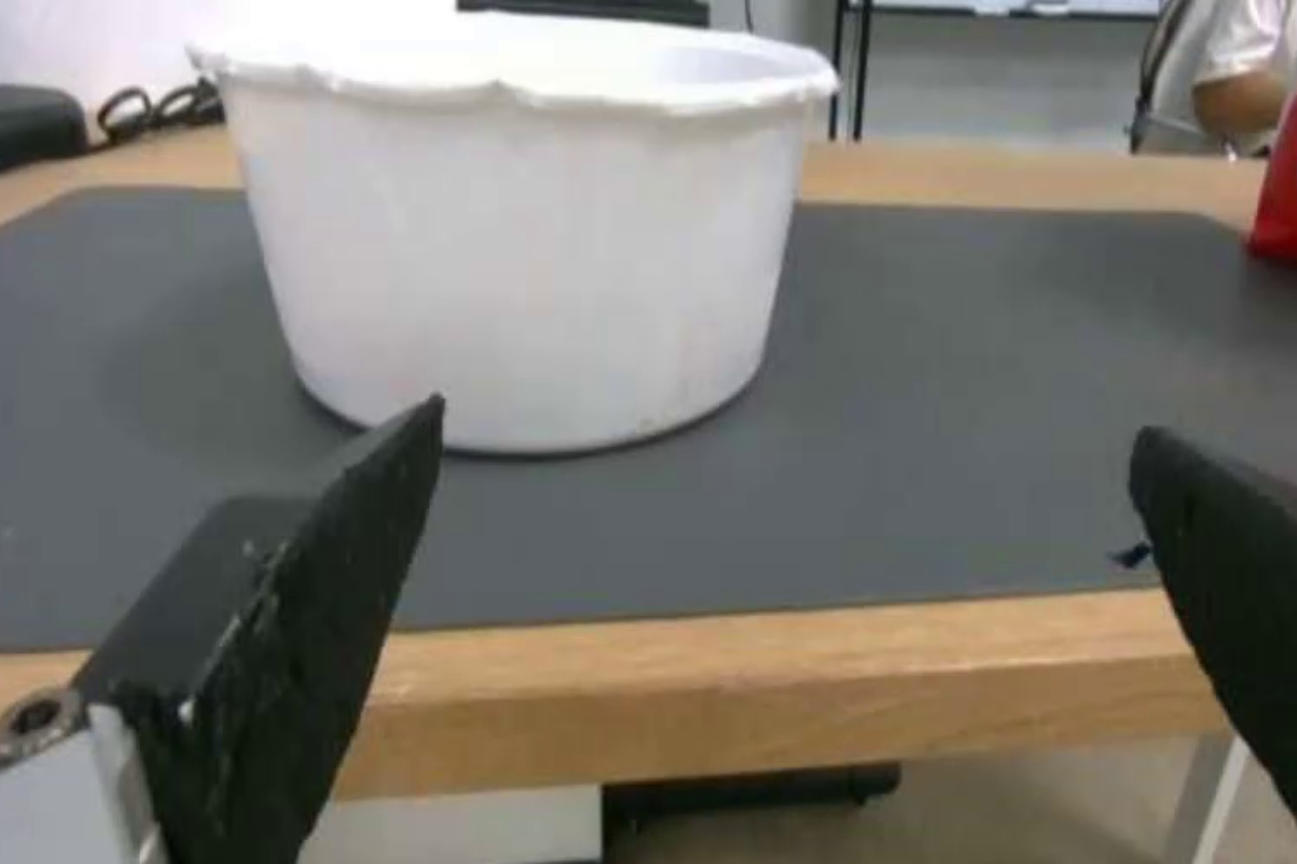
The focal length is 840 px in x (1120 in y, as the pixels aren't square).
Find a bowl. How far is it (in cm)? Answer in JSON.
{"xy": [521, 235], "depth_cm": 25.9}
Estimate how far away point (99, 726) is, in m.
0.070
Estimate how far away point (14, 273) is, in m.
0.403
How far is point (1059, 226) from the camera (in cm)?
59.5
